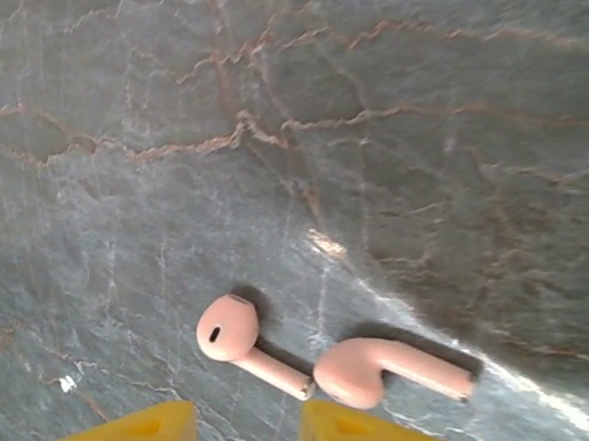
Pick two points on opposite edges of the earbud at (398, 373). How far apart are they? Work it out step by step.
Physical size: about 3.1 cm
Endpoints: (314, 373), (468, 373)
Size in pixels = 468 - 314 = 154 px
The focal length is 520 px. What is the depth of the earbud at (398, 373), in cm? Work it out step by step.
Depth = focal length * physical size / size in pixels = 520 * 3.1 / 154 = 10.5 cm
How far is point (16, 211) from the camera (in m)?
0.189
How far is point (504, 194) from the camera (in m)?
0.091
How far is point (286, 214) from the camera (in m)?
0.119
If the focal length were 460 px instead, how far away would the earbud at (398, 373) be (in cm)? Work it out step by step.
Depth = focal length * physical size / size in pixels = 460 * 3.1 / 154 = 9.3 cm
